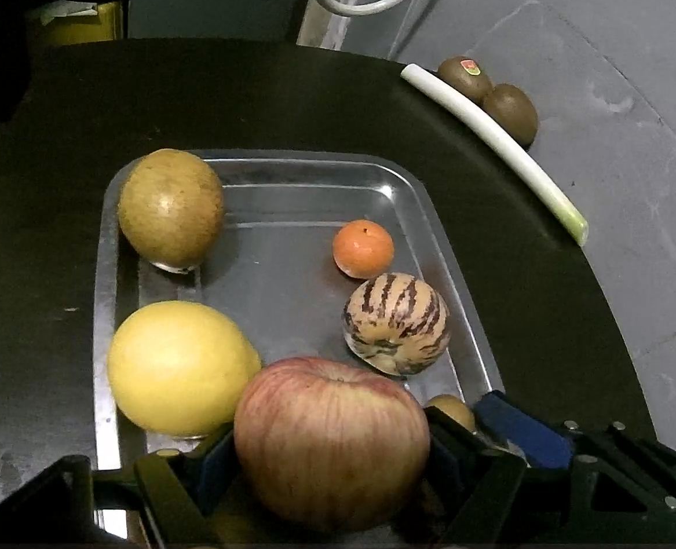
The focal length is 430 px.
What's the 3D distance the purple-striped melon seen at column 397, row 324 to the steel tray seen at column 448, row 252?
9.3 centimetres
What's the depth of the apple seen at column 331, row 443 in this frame?
10.9 centimetres
Which is at a greater distance from the camera, the steel tray seen at column 448, row 252 or the brown russet pear seen at column 171, row 206?
the steel tray
the spot at pixel column 369, row 233 vs the yellow citrus seen at column 180, row 374, which is further away
the spot at pixel column 369, row 233
Say the depth of the purple-striped melon seen at column 397, row 324.
18.8 centimetres
